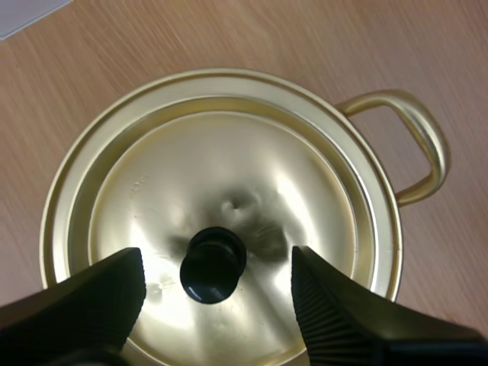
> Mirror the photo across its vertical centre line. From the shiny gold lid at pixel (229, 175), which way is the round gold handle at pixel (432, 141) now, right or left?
left
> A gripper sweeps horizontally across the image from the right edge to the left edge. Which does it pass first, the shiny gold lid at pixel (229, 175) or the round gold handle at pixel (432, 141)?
the round gold handle
